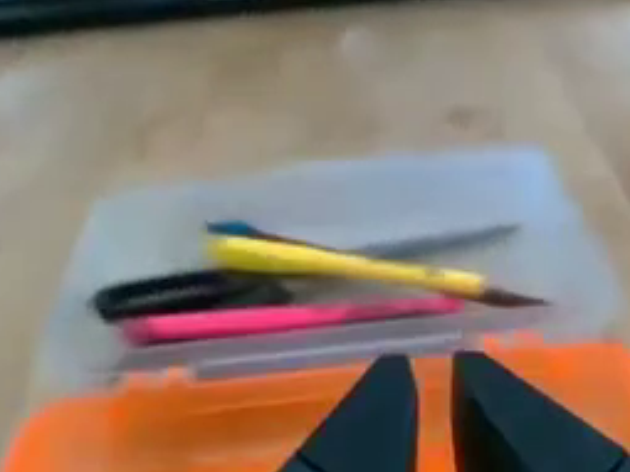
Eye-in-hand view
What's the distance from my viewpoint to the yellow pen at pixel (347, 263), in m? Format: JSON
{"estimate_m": 0.356}
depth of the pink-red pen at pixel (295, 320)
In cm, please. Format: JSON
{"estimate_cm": 32.8}
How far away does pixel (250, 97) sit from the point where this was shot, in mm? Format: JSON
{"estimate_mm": 557}
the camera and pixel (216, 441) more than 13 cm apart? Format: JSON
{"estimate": true}
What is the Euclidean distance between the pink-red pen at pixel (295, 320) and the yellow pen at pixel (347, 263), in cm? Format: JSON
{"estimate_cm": 4.2}
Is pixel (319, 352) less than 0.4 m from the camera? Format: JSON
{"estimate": true}
